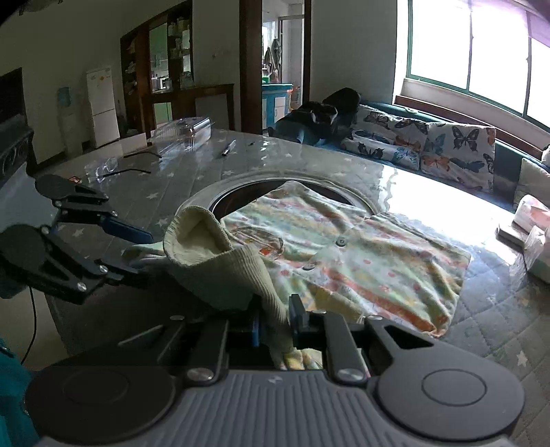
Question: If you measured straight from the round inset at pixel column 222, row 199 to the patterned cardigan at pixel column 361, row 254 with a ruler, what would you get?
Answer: 0.8 ft

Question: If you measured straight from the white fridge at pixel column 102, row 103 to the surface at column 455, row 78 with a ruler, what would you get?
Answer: 16.3 ft

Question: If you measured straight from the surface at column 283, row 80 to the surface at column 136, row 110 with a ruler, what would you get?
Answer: 8.6 ft

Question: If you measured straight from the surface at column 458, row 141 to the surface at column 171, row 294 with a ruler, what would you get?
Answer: 6.4 ft

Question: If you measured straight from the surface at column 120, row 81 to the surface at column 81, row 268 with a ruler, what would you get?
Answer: 16.7 ft

